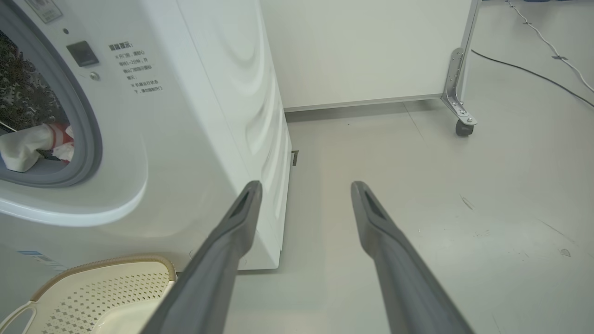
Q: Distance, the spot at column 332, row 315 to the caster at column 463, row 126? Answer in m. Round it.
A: About 0.67m.
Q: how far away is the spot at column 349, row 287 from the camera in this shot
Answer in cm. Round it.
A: About 45cm.
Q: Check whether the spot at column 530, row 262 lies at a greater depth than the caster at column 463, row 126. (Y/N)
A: N.
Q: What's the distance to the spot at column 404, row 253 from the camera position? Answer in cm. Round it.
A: About 7cm.
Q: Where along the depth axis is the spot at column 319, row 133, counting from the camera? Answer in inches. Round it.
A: About 34in.
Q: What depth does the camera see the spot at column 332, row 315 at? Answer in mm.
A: About 414mm.
